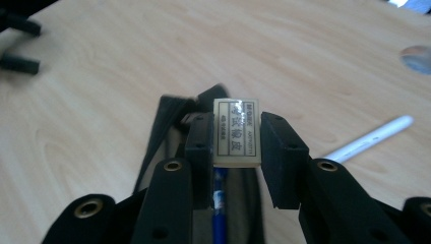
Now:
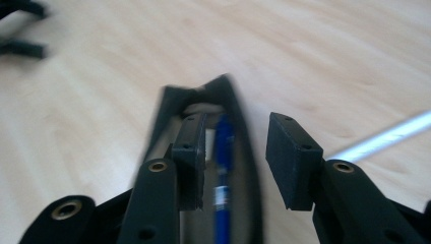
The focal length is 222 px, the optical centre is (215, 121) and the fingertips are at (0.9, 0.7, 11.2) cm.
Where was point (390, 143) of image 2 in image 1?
[368, 145]
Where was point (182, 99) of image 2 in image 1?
[179, 108]
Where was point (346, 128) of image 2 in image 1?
[329, 134]
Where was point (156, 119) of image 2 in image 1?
[155, 127]
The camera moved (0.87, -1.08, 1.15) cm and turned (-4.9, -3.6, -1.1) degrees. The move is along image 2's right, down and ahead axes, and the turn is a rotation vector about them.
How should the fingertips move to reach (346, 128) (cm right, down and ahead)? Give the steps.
In image 1: (329, 134)
Lens distortion: small, but the point shifts too little to triangulate reliably
Depth ≈ 21.6 cm
Right of the camera ≈ 12.9 cm
Down from the camera ≈ 0.7 cm
Offset = (right, down, depth) - fingertips = (12.9, 0.7, 21.6) - (0.9, 0.7, 11.2) = (12.0, 0.0, 10.4) cm
Between the fingers? no
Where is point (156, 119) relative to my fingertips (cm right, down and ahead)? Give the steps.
In image 1: (155, 127)
Lens distortion: small
With the camera's turn undone = (155, 127) rotated by (4.9, 3.6, 1.1) degrees = (170, 107)
Disparity in x = 170 - 156 = 14 px
Pixels from centre = 170 - 215 = -45 px
Depth = (focal length * move right - pixels from centre * move ahead) / disparity = (222 * 0.87 - (-45) * 1.15) / 14 = (193.14 - (-51.75)) / 14 = 244.89 / 14 = 17.5 cm
Right of the camera = (x - centre x) * depth / focal length = (156 - 215) * 17.5 / 222 = -4.7 cm
Down from the camera = (y - centre y) * depth / focal length = (119 - 121) * 17.5 / 222 = -0.2 cm
Offset = (right, down, depth) - fingertips = (-4.7, -0.2, 17.5) - (0.9, 0.7, 11.2) = (-5.6, -0.9, 6.3) cm
Between the fingers? no
